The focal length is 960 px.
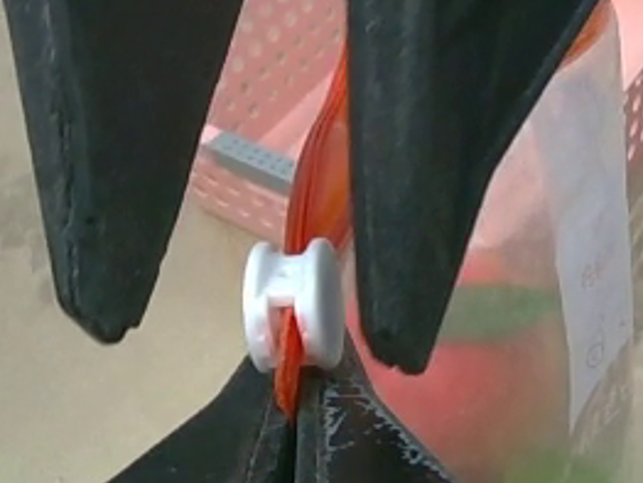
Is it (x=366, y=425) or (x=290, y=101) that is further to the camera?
(x=290, y=101)

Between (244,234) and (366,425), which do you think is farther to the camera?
(244,234)

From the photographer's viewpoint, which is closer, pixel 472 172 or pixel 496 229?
pixel 472 172

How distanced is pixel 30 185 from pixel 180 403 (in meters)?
0.193

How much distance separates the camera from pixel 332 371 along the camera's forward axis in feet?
0.385

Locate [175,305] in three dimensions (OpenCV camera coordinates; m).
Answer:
(-0.071, 0.030, 0.471)

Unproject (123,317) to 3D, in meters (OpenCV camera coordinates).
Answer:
(-0.024, 0.009, 0.120)

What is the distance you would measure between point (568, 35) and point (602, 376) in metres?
0.133

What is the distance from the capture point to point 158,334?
46.1 cm

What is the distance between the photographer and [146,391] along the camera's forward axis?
440 millimetres

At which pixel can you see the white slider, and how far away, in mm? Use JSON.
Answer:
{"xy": [298, 300], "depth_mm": 111}

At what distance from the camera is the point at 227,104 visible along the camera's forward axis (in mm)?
502

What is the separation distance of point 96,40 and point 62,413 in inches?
13.98

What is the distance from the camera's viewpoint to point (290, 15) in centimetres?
51.9

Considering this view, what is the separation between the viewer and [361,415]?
10.3cm

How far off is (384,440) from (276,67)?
0.444m

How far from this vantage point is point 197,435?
0.322ft

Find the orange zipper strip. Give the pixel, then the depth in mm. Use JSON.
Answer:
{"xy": [290, 378], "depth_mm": 113}

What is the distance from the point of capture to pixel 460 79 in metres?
0.106
